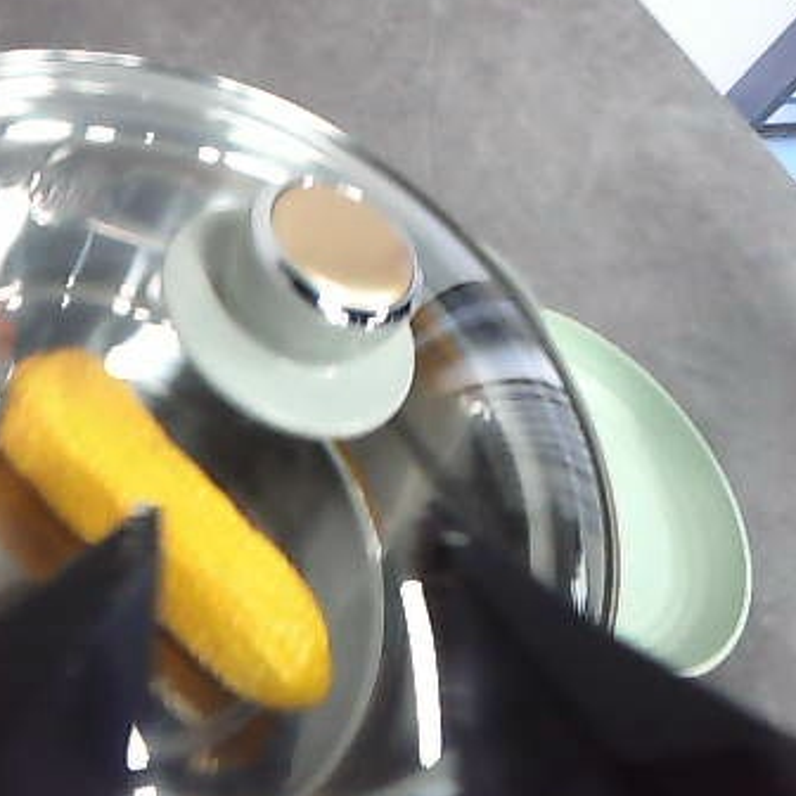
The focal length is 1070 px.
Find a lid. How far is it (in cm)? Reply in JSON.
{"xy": [318, 368], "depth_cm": 25.6}
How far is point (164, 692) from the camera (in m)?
0.322
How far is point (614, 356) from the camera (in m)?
0.588
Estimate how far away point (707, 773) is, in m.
0.063
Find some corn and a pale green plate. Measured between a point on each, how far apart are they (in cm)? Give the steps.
Corn: pixel (76, 434), depth: about 32.3 cm
Pale green plate: pixel (683, 541), depth: about 54.5 cm
Difference across the image: about 27.3 cm
Depth difference = 54.5 - 32.3 = 22.2 cm
Straight-line distance = sqrt(difference across the image^2 + depth difference^2) = sqrt(27.3^2 + 22.2^2) = 35.2 cm
